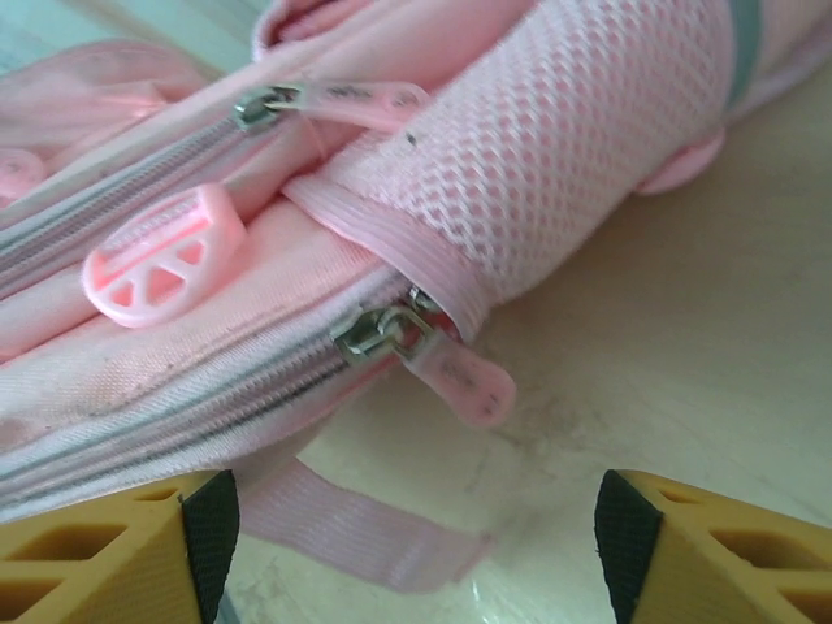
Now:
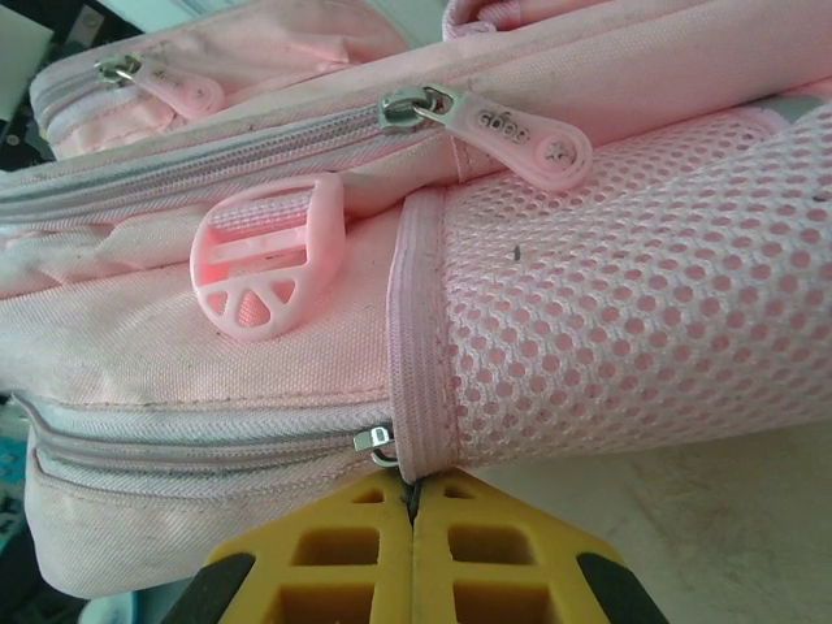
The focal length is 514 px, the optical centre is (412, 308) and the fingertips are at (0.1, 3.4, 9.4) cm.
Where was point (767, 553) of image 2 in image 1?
[594, 413]
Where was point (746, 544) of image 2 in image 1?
[579, 414]
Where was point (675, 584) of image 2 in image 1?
[540, 479]
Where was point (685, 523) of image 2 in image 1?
[533, 426]
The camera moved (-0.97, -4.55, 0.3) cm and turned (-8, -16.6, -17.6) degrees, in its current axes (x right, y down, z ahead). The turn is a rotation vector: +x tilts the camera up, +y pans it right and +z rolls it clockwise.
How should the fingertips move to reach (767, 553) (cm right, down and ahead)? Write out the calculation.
Match in image 1: (594, 413)
Lens distortion: small
With the camera's turn undone = (594, 413) rotated by (8, 16.6, 17.6) degrees = (738, 431)
Disparity in y = 431 - 553 = -122 px
Pixels from centre = 431 - 308 = 123 px
Depth = (focal length · move down - pixels from centre · move ahead) / disparity = (514 · (-4.55) - 123 · 0.3) / (-122) = (-2338.7 - 36.9) / (-122) = -2375.6 / (-122) = 19.5 cm
Right of the camera ≈ 13.6 cm
Down from the camera ≈ 9.4 cm
From the fingertips = (right, down, depth) - fingertips = (13.6, 9.4, 19.5) - (0.1, 3.4, 9.4) = (13.5, 6.0, 10.1) cm
Would closing now pinch that exact spot? no
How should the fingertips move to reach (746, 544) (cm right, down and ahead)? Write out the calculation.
Match in image 1: (579, 414)
Lens distortion: small
With the camera's turn undone = (579, 414) rotated by (8, 16.6, 17.6) degrees = (720, 426)
Disparity in y = 426 - 544 = -118 px
Pixels from centre = 426 - 308 = 118 px
Depth = (focal length · move down - pixels from centre · move ahead) / disparity = (514 · (-4.55) - 118 · 0.3) / (-118) = (-2338.7 - 35.4) / (-118) = -2374.1 / (-118) = 20.1 cm
Right of the camera ≈ 13.2 cm
Down from the camera ≈ 9.4 cm
From the fingertips = (right, down, depth) - fingertips = (13.2, 9.4, 20.1) - (0.1, 3.4, 9.4) = (13.1, 6.0, 10.7) cm
Would closing now pinch that exact spot? no
